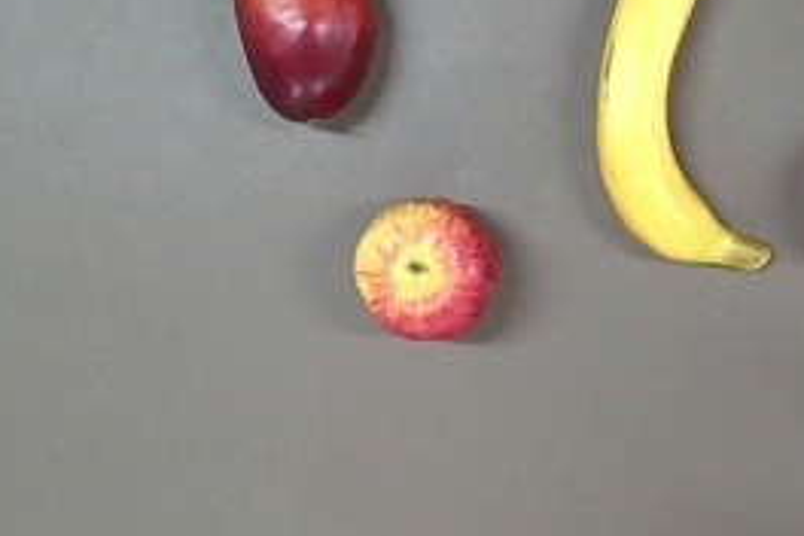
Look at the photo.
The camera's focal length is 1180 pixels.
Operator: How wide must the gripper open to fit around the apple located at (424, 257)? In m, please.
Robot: roughly 0.070 m
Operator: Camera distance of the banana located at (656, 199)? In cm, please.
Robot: roughly 59.0 cm
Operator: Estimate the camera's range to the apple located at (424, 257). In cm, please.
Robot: roughly 57.3 cm
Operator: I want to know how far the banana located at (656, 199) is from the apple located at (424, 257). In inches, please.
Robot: roughly 4.7 in
